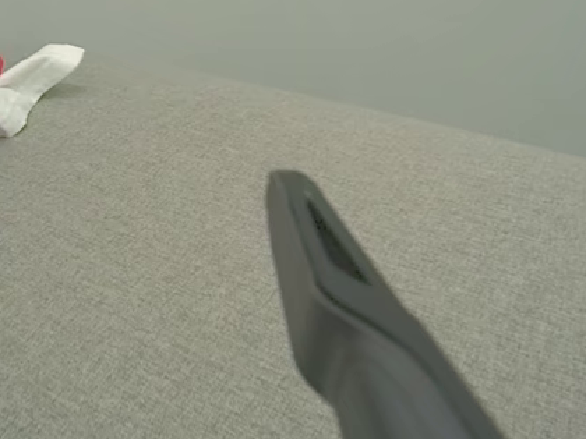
Q: I need to know which is nearer the camera, point (64, 266) or point (243, 187).
A: point (64, 266)
Q: I need to know which is nearer the camera, point (504, 223) or point (303, 432).
A: point (303, 432)
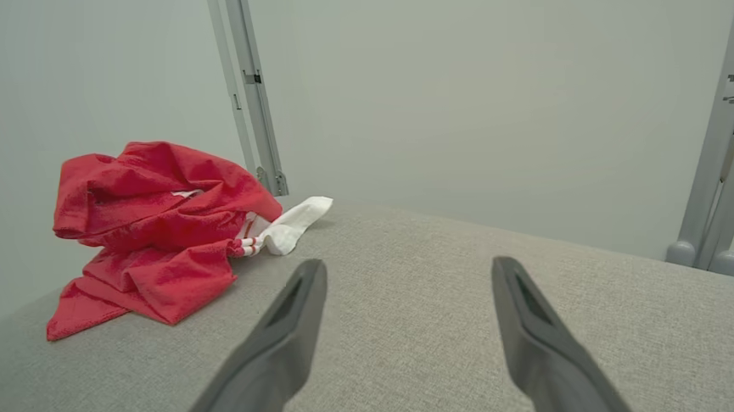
Q: I need to know which is nearer the camera, point (635, 331) or point (658, 91).
A: point (635, 331)
Q: I need to know which is nearer the camera, point (637, 334) or point (335, 180).
A: point (637, 334)
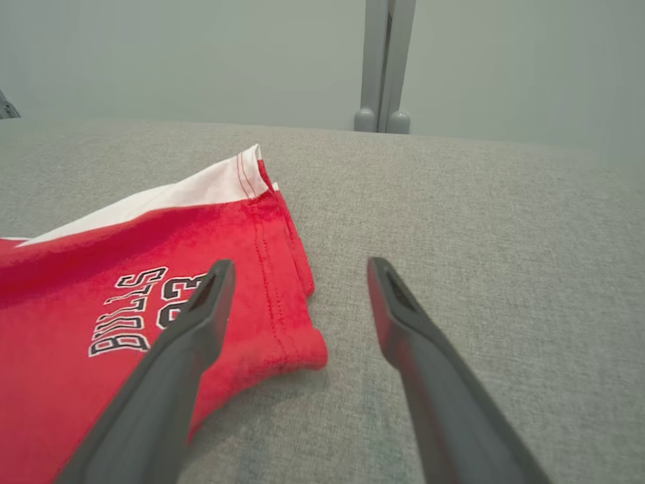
Q: I need to know which is nearer the camera, point (356, 384) or point (559, 156).
A: point (356, 384)
Q: I need to know which is nearer the camera, point (170, 118) or point (455, 160).
A: point (455, 160)
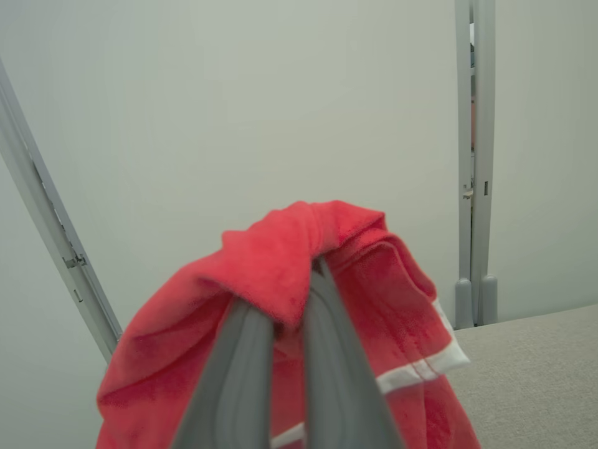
Q: I need to know which is nearer the camera, point (482, 66) or point (594, 234).
A: point (482, 66)
Q: I need to know which is nearer the camera, point (264, 25) or point (101, 294).
A: point (264, 25)
